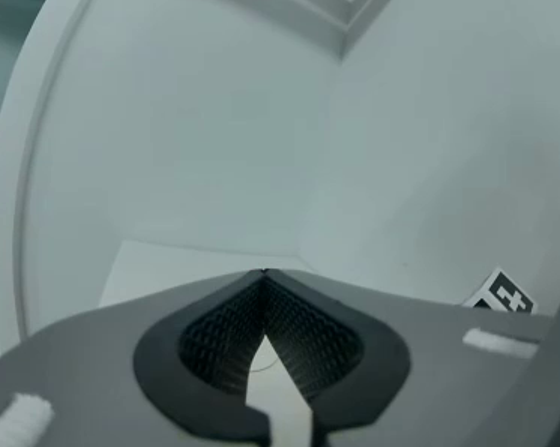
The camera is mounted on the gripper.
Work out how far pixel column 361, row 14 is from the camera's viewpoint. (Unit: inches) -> 26.4 in
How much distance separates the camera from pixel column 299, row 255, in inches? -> 35.5 in
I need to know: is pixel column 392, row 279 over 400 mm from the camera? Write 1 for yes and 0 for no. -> 1
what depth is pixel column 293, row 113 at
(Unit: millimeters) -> 732 mm
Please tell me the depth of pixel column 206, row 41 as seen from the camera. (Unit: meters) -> 0.524 m
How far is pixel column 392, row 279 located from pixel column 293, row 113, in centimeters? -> 61.1 cm
